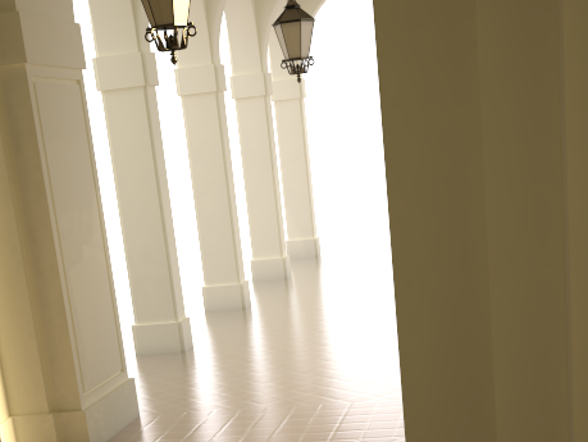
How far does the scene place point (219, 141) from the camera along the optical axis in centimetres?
1953

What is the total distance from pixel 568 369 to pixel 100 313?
26.4ft

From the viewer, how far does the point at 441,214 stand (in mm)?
5460

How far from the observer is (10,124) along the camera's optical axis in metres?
10.6

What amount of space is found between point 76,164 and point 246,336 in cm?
592

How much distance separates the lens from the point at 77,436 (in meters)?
10.7

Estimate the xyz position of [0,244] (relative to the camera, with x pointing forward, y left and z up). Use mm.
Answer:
(10610, 2711, -212)

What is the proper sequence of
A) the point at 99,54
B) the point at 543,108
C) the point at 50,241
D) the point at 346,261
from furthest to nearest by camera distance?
the point at 346,261 → the point at 99,54 → the point at 50,241 → the point at 543,108

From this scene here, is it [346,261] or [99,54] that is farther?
[346,261]

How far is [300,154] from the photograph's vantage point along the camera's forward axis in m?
27.1

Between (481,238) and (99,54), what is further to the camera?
(99,54)

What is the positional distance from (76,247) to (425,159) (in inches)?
248

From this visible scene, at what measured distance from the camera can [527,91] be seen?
4371mm

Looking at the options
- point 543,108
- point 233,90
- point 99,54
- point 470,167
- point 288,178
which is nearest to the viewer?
point 543,108

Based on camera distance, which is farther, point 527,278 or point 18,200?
point 18,200

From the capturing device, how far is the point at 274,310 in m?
19.0

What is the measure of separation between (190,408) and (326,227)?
2373cm

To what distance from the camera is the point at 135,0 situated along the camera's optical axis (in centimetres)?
1569

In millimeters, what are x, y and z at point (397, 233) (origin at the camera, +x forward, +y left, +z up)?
(5504, -495, -64)

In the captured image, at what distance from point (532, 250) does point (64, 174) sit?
7.37 m

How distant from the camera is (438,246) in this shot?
5.47 meters

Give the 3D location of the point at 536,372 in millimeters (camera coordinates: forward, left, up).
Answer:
(4442, -960, -585)

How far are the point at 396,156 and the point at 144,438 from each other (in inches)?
252
